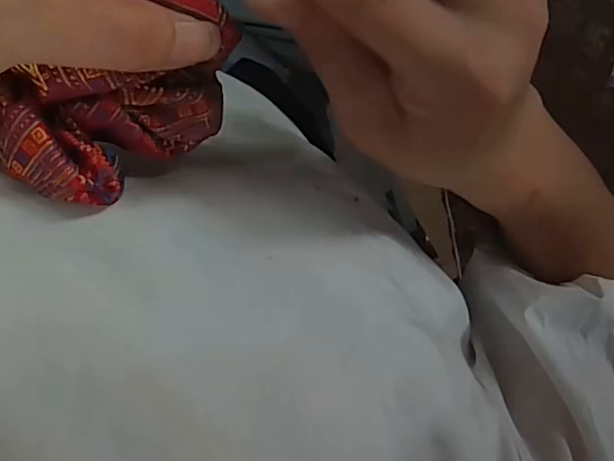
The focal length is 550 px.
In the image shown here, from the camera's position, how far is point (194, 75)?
0.16 meters

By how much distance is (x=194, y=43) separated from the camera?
0.445 ft

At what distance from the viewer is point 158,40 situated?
0.13 meters

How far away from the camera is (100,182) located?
0.15 metres

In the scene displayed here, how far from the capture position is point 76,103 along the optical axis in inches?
5.74

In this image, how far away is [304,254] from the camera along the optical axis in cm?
19.1

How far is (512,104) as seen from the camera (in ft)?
0.46
